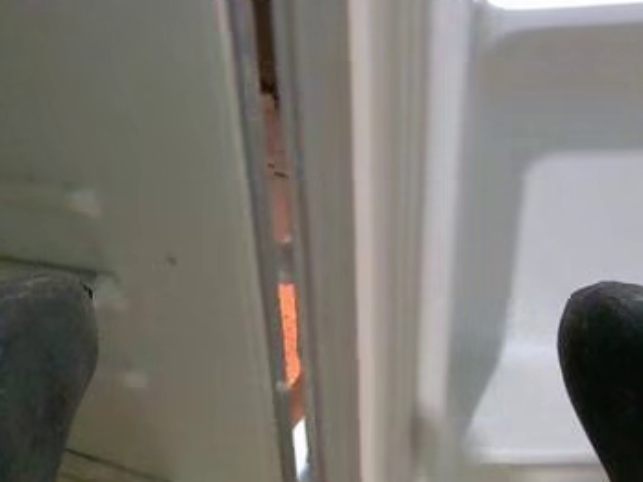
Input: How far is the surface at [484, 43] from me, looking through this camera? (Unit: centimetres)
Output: 22.4 cm
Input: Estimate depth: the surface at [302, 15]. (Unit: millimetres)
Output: 306 mm
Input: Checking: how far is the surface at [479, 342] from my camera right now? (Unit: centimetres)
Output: 39.0 cm
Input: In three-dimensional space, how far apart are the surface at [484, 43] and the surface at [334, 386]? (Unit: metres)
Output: 0.236 m
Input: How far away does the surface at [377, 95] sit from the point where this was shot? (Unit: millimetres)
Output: 264 mm
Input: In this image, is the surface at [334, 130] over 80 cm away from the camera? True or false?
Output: false
